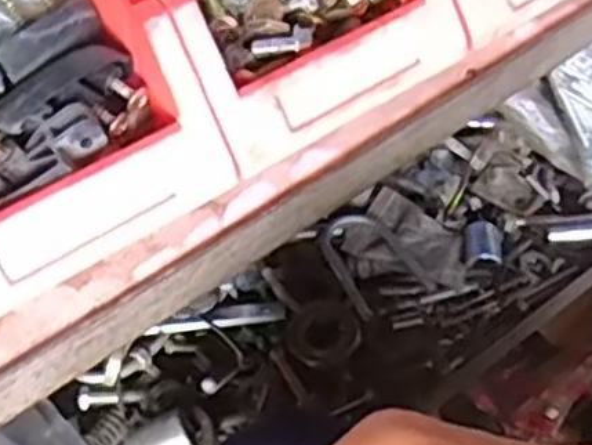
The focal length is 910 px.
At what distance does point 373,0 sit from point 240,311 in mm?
299

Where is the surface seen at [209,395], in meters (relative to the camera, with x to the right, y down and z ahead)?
(-0.052, 0.103, 0.554)

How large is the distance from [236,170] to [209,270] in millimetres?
39

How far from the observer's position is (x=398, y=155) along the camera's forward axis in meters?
0.363

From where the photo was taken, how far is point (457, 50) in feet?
1.138

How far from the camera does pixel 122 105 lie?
311 mm

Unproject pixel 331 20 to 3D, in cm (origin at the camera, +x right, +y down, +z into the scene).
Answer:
(1.4, -7.9, 34.7)

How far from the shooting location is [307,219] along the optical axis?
13.66 inches

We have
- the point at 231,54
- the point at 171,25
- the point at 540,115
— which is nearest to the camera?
the point at 171,25

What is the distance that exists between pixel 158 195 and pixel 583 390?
0.639 meters

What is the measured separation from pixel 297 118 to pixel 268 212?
3.6cm

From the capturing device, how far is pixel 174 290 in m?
0.320

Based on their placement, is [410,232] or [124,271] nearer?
[124,271]

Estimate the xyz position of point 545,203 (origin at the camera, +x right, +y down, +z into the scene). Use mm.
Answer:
(181, -14, 660)

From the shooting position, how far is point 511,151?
2.237 feet

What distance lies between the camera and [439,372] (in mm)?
584

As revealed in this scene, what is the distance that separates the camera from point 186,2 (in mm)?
296

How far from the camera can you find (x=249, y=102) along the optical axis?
310mm

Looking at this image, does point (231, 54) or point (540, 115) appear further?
point (540, 115)

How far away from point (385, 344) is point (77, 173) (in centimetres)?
33.9

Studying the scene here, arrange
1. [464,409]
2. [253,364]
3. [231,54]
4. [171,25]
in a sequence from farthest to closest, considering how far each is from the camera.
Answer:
[464,409] → [253,364] → [231,54] → [171,25]

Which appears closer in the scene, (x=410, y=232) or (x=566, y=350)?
(x=410, y=232)

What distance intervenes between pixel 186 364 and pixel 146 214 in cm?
29.7
